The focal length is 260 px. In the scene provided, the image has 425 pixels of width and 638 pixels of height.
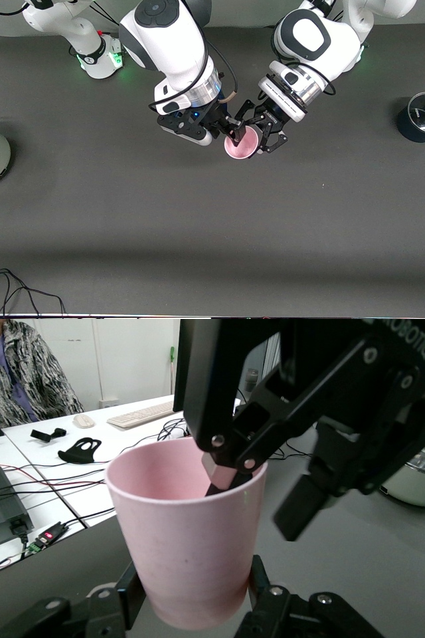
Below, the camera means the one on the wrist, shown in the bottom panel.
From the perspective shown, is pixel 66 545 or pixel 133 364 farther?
pixel 133 364

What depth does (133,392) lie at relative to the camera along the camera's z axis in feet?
8.00

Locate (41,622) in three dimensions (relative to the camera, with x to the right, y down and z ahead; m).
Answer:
(-0.064, 0.053, 0.095)

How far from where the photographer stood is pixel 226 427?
0.328 feet

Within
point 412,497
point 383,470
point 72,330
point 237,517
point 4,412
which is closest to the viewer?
point 237,517

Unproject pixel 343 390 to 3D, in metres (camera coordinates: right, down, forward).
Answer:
(0.052, -0.036, 0.103)

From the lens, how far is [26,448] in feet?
2.92

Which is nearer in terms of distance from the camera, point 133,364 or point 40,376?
point 40,376

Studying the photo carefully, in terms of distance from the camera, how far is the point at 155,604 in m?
0.13

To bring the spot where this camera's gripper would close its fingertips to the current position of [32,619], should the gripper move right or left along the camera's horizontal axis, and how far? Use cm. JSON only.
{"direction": "left", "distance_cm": 5.8}

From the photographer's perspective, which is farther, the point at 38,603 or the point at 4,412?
the point at 4,412

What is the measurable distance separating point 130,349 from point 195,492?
8.200 feet

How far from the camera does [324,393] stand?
10.3cm

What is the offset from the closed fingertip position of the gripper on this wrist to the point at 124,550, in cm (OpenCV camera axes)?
(-19.9, 9.8, 43.0)

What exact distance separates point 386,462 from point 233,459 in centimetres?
9.6

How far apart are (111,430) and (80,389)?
4.310ft

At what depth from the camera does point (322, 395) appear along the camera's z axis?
4.06 inches

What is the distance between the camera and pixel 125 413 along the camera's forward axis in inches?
47.50

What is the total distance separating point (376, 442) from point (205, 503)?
92 mm

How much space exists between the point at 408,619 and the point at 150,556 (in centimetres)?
66.8

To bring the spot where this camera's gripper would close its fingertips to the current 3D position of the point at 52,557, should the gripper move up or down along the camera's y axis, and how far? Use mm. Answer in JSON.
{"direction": "down", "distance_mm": 103}

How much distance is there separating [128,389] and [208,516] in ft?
8.50

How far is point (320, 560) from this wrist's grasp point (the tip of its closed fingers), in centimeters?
56.4

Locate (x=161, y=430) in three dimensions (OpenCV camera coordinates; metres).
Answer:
(-0.236, -0.225, 1.132)

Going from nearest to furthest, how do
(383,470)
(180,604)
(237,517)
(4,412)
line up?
1. (237,517)
2. (180,604)
3. (383,470)
4. (4,412)

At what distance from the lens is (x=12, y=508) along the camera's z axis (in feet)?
1.93

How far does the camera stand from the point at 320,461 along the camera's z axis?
0.15 metres
